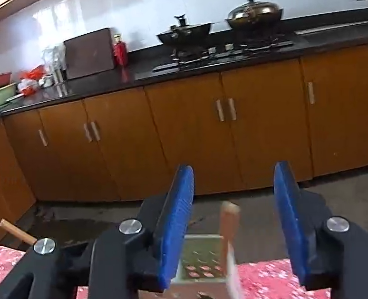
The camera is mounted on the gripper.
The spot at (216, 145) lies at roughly 1.5 meters from the camera.
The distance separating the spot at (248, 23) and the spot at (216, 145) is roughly 0.6 meters.
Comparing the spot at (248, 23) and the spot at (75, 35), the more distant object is the spot at (75, 35).
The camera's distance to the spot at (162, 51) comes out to 1.9 meters.
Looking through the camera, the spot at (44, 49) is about 1.9 meters away.
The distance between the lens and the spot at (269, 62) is 1.2 meters.
